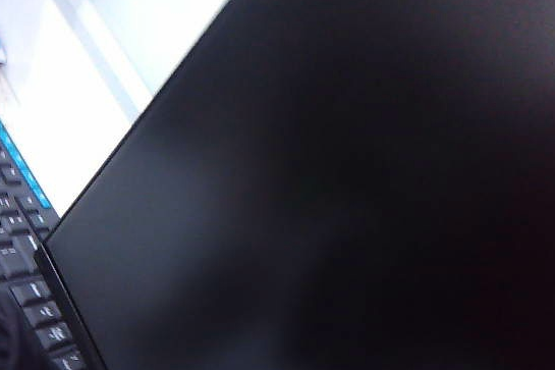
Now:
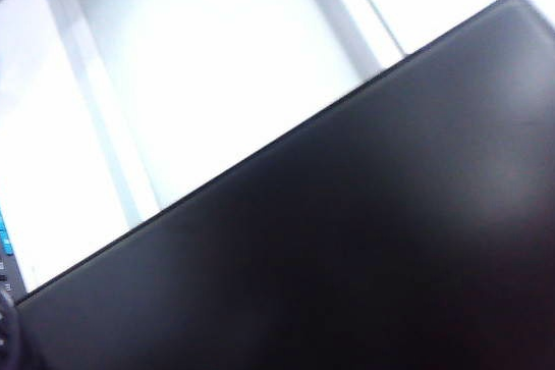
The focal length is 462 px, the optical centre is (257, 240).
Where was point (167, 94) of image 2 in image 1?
[156, 13]
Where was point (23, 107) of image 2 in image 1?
[34, 72]
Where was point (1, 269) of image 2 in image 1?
[41, 222]
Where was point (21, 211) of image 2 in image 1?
[57, 171]
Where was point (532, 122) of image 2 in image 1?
out of view
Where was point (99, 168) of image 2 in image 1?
[113, 111]
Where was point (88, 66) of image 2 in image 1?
[78, 11]
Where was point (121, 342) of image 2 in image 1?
[136, 249]
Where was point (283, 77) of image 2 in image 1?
out of view
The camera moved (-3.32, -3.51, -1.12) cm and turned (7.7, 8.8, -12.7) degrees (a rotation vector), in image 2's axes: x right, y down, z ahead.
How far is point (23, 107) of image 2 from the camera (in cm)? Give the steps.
Same point in image 1: (34, 72)
Lens distortion: small
Without the rotation = (34, 72) rotated by (-7.7, -8.8, 12.7) degrees = (-8, 75)
Parallax in y = 75 - 107 = -32 px
Pixels from centre = 75 - 240 = -165 px
Depth = (focal length * move down - pixels from centre * move ahead) / parallax = (462 * (-3.51) - (-165) * (-1.12)) / (-32) = (-1621.62 - 184.8) / (-32) = -1806.42 / (-32) = 56.5 cm
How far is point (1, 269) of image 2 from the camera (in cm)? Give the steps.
Same point in image 1: (41, 222)
Lens distortion: small
Without the rotation = (41, 222) rotated by (-7.7, -8.8, 12.7) degrees = (-48, 225)
Parallax in x = -48 - 1 = -49 px
Pixels from centre = -48 - 257 = -305 px
Depth = (focal length * move right - pixels from centre * move ahead) / parallax = (462 * (-3.32) - (-305) * (-1.12)) / (-49) = (-1533.84 - 341.6) / (-49) = -1875.44 / (-49) = 38.3 cm
